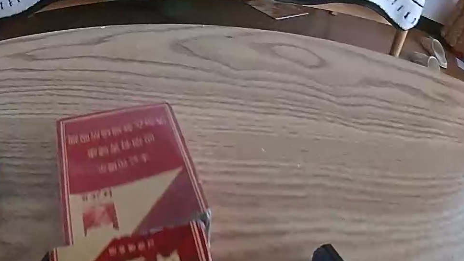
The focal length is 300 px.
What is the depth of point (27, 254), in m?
0.114
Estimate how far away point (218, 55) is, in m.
0.197
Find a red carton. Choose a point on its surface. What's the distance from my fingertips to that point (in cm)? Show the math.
Where the fingertips would meet: pixel (193, 252), depth ~ 12.9 cm
Red carton: pixel (135, 210), depth ~ 10.2 cm
Ahead = object depth - fingertip depth = 10.2 - 12.9 = -2.7 cm
Right of the fingertips ~ -2.1 cm
Down from the fingertips ~ -2.3 cm
Distance = sqrt(ahead**2 + right**2 + down**2) = sqrt((-2.7)**2 + (-2.1)**2 + (-2.3)**2) = 4.1 cm
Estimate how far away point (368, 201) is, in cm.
12.9
